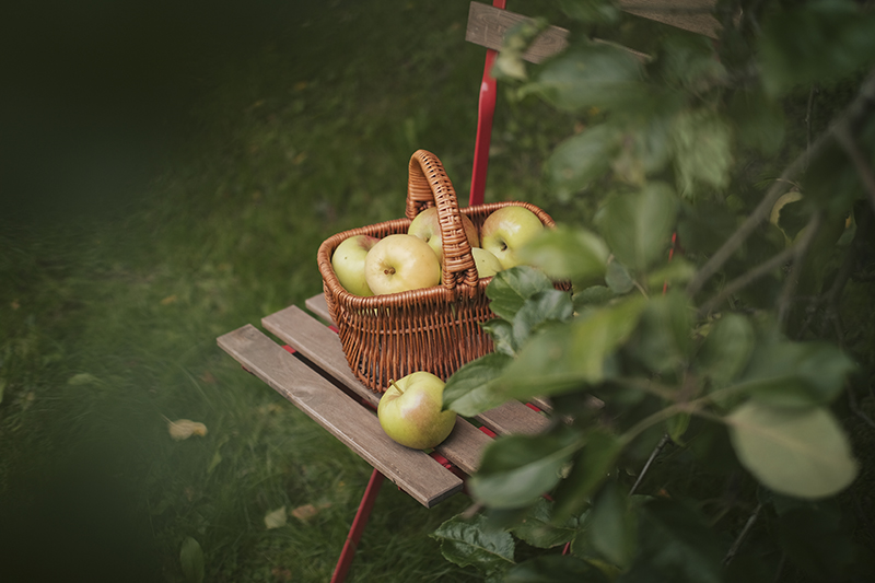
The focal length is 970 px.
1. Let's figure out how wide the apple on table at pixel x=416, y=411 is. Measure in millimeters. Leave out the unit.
70
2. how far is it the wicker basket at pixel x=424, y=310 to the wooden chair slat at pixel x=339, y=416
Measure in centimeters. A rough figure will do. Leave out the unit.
14
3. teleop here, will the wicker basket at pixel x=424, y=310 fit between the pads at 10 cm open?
no
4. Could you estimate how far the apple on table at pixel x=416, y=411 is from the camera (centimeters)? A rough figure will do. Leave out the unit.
88
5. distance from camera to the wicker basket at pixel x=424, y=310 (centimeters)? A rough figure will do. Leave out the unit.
96
